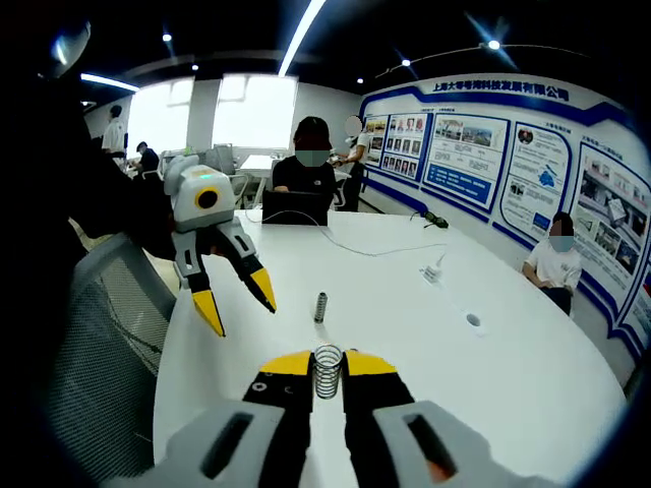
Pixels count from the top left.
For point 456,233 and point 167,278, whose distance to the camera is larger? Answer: point 167,278
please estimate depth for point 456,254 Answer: 0.71m
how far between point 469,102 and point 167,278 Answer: 3.65m
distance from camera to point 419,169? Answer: 2.70m
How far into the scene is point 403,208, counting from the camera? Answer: 3.15m
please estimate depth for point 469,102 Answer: 1.65m
